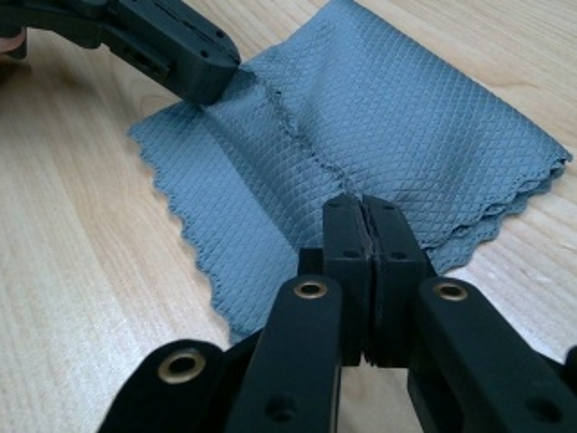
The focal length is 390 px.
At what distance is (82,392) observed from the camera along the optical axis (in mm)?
116

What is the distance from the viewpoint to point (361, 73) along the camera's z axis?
5.41 inches

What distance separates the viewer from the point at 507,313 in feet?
0.35

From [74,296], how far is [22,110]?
10.8cm

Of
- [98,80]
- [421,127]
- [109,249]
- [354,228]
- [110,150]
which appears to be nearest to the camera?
[354,228]

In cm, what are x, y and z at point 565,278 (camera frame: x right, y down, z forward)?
(8.3, 1.9, 10.9)

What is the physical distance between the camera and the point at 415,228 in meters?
0.10

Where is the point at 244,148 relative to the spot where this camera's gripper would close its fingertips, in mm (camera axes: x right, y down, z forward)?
(-34, -29, 22)

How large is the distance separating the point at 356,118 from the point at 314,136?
0.048 ft

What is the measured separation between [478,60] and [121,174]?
158mm

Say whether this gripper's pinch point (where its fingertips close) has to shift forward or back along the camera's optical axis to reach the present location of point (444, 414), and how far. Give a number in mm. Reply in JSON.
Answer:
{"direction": "back", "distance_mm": 51}

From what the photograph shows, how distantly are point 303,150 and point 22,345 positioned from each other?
104mm

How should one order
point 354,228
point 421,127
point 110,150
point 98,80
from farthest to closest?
point 98,80 → point 110,150 → point 421,127 → point 354,228

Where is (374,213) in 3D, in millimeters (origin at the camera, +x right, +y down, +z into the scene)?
(20, -1, 90)

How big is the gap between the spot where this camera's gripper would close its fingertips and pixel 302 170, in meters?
0.03

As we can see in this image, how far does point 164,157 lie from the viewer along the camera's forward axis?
0.494 ft

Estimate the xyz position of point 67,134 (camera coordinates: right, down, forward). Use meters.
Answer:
(-0.095, -0.035, 0.178)

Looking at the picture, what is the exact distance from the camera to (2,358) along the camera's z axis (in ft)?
0.41

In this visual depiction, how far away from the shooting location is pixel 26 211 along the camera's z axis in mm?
157

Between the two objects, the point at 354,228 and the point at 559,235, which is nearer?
the point at 354,228

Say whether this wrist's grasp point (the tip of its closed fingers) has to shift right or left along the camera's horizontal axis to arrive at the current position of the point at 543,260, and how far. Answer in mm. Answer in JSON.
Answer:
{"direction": "right", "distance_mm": 59}

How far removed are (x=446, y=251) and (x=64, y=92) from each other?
0.19m

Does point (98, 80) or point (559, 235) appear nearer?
point (559, 235)

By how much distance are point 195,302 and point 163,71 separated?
3.19 inches

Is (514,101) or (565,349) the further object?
(514,101)

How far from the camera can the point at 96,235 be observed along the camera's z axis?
0.14 meters

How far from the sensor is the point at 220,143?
15.0cm
